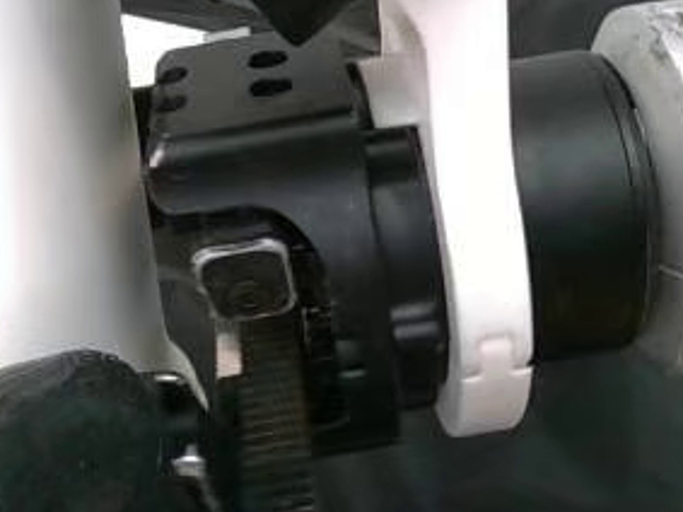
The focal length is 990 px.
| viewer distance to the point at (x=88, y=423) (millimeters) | 84 |
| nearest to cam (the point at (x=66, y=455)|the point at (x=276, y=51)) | point at (x=66, y=455) |
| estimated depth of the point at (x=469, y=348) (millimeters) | 123 |
